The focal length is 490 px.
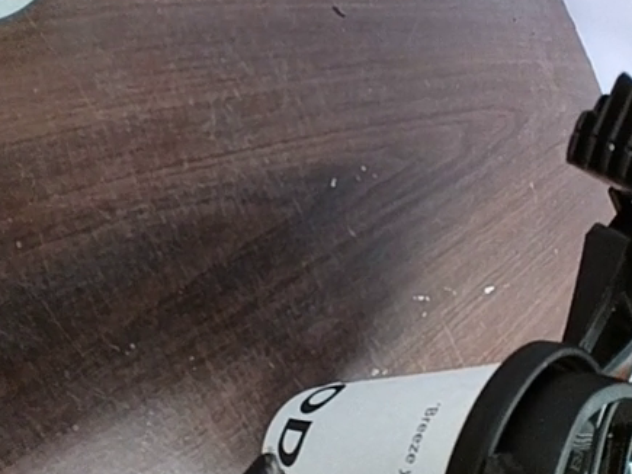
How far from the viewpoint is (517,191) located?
0.324 metres

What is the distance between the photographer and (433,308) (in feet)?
0.823

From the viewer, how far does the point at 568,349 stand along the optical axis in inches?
4.59

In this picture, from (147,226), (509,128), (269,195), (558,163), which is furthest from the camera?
(558,163)

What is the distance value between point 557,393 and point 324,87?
18.2 centimetres

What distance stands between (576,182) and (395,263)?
24.9cm

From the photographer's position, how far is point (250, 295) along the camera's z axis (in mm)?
193

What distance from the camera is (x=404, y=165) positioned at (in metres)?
0.260

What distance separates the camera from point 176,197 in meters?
0.182

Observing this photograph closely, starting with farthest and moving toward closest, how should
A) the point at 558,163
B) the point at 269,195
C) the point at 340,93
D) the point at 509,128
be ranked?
the point at 558,163, the point at 509,128, the point at 340,93, the point at 269,195

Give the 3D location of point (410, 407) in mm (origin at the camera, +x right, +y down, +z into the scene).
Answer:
(26, 48, 130)

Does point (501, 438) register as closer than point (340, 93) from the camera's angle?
Yes

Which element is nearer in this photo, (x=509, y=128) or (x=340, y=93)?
(x=340, y=93)

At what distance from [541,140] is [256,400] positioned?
1.010 feet

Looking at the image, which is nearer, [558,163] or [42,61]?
[42,61]

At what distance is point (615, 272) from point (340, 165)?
13.4cm

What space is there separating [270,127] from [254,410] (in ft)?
0.394

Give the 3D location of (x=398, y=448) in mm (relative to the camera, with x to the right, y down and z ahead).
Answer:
(20, 55, 118)

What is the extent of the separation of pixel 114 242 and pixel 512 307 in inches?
9.44

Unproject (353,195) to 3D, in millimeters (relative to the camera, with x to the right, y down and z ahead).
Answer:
(18, -20, 235)

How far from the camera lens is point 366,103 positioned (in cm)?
25.2

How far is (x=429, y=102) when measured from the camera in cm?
28.3

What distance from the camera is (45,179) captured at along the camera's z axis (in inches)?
6.07
